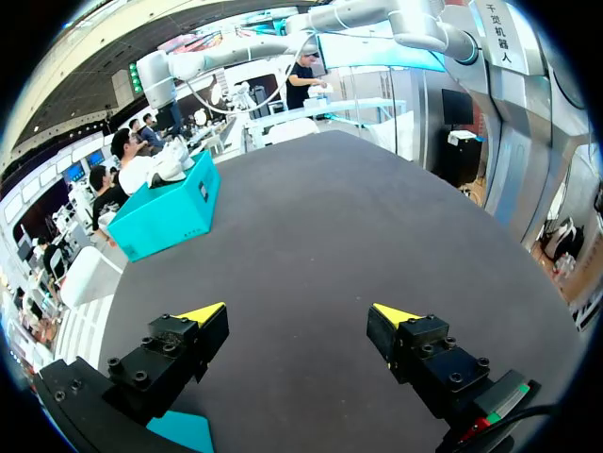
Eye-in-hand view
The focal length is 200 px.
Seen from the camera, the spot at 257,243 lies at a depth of 40 centimeters.
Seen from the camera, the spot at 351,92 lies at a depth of 387 centimeters.
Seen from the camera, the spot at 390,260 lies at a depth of 30 centimeters.
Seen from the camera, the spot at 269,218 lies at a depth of 46 centimeters.
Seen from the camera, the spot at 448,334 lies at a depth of 18 centimeters.
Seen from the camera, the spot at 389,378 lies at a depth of 17 centimeters.
